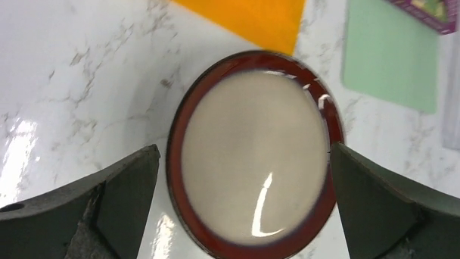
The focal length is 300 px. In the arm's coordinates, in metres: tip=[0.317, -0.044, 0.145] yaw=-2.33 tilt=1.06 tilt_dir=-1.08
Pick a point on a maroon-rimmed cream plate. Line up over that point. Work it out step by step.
Maroon-rimmed cream plate: at (231, 253)
Where the gripper would land: (179, 148)
Offset right in the image ≈ 0.048 m
Offset up in the image ≈ -0.093 m
Image right, in the arm's axes = (cos(yaw), sin(yaw)) = (cos(-2.33), sin(-2.33)) = (-0.688, -0.725)
Image up, in the arm's axes = (-sin(yaw), cos(yaw)) = (0.725, -0.688)
Move = offset right × image right + offset up × image up = 0.048 × (-0.688, -0.725) + (-0.093) × (0.725, -0.688) = (-0.100, 0.029) m
Target = tip + move = (0.317, -0.044) + (-0.100, 0.029) = (0.217, -0.015) m
Distance to move = √((-0.100)² + 0.029²) = 0.104 m
Already lined up (within 0.02 m)? 0.104 ≥ 0.02, so no
